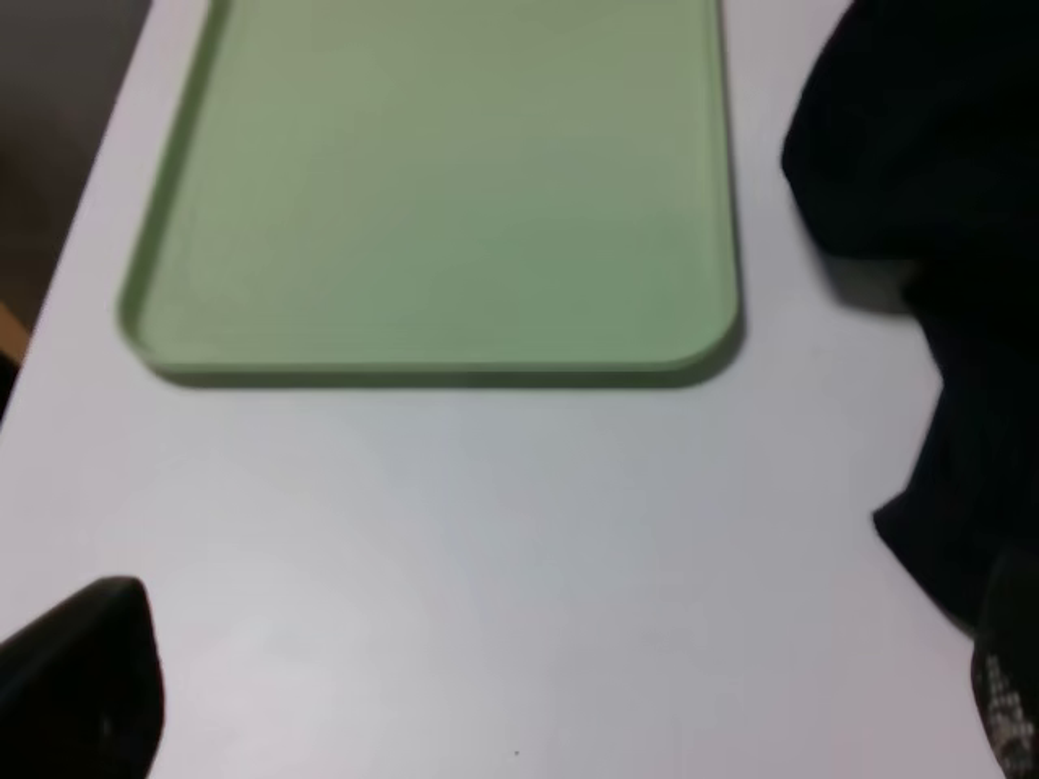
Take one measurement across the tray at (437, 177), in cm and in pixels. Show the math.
Physical size ≈ 26.8 cm
Opposite edges: (153, 193), (731, 193)
Size in pixels = 731 − 153 = 578 px
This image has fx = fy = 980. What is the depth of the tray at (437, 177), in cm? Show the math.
Distance from the camera = focal length × physical size ÷ size in pixels = 980 × 26.8 ÷ 578 = 45.4 cm
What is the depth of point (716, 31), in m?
0.51
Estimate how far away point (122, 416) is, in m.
0.42
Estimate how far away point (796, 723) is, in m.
0.33
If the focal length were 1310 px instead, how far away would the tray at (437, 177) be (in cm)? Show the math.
Distance from the camera = focal length × physical size ÷ size in pixels = 1310 × 26.8 ÷ 578 = 60.7 cm
